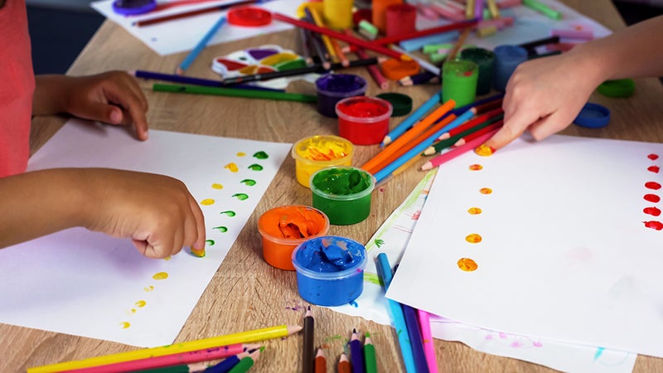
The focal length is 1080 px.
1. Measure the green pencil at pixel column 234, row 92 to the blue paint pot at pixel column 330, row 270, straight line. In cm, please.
Around 27.0 cm.
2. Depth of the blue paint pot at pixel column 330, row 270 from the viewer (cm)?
Around 61.8 cm.
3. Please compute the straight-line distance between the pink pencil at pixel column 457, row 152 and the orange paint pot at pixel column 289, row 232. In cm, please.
Around 15.8 cm.
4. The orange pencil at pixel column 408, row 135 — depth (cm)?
Around 76.2 cm.
